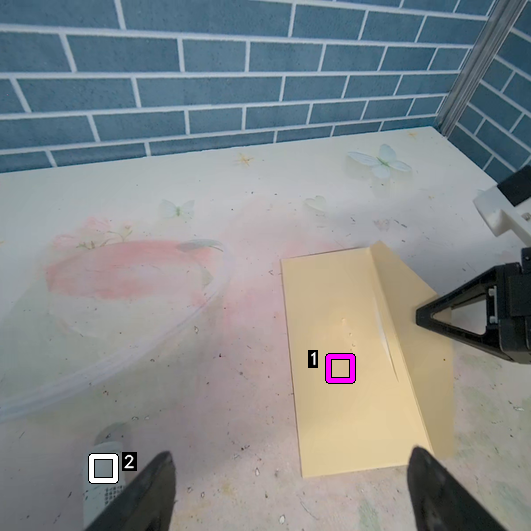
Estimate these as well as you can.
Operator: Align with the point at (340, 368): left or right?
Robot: right
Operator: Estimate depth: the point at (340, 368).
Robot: around 30.2 cm
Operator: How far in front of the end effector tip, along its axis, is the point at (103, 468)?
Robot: around 7.6 cm
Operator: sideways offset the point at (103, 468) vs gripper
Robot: left 12.9 cm
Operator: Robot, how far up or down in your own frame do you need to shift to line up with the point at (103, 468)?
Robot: down 11.1 cm
